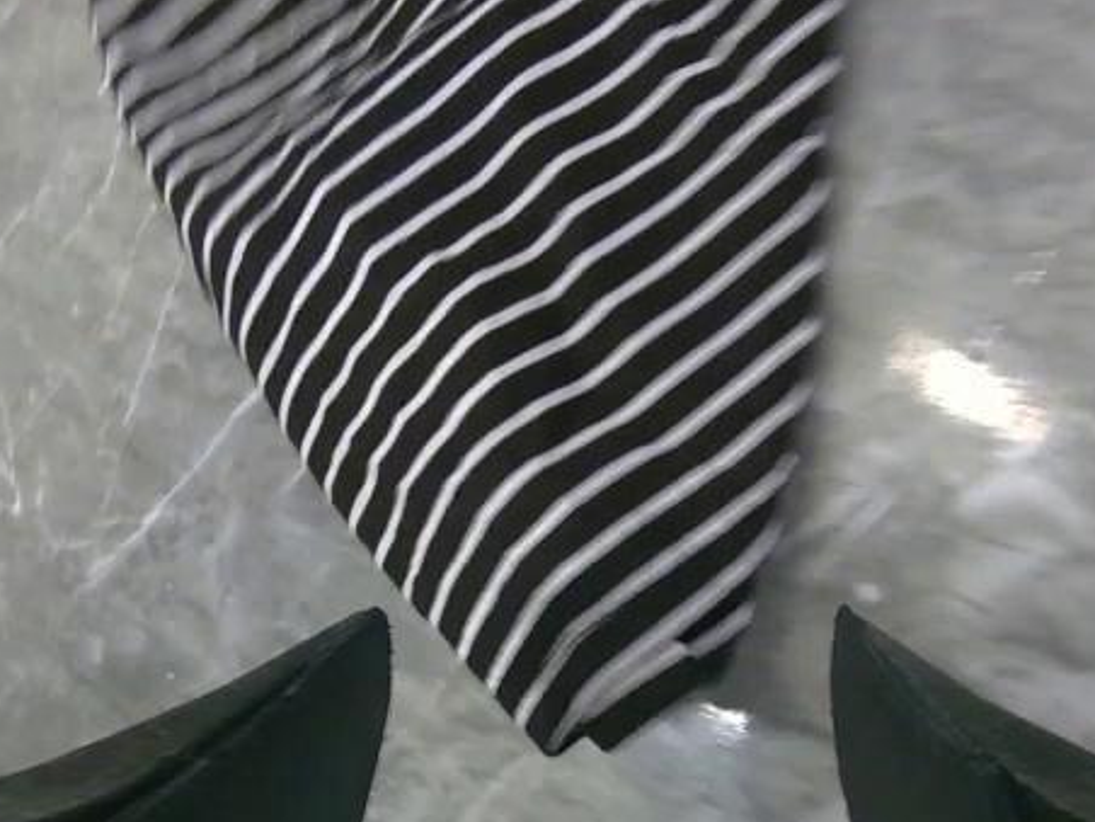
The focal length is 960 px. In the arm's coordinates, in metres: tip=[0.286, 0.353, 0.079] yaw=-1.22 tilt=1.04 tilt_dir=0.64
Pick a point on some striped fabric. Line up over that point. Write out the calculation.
Striped fabric: pixel (492, 190)
Going straight down, the gripper lands at: (748, 630)
Offset right in the image ≈ -0.053 m
Offset up in the image ≈ 0.102 m
Image right, in the arm's axes = (cos(yaw), sin(yaw)) = (cos(-1.22), sin(-1.22)) = (0.344, -0.939)
Image up, in the arm's axes = (-sin(yaw), cos(yaw)) = (0.939, 0.344)
Move = offset right × image right + offset up × image up = -0.053 × (0.344, -0.939) + 0.102 × (0.939, 0.344) = (0.078, 0.085) m
Goal = tip + move = (0.286, 0.353) + (0.078, 0.085) = (0.364, 0.438) m
Distance to move = √(0.078² + 0.085²) = 0.115 m
Already lined up (within 0.02 m)? 0.115 ≥ 0.02, so no
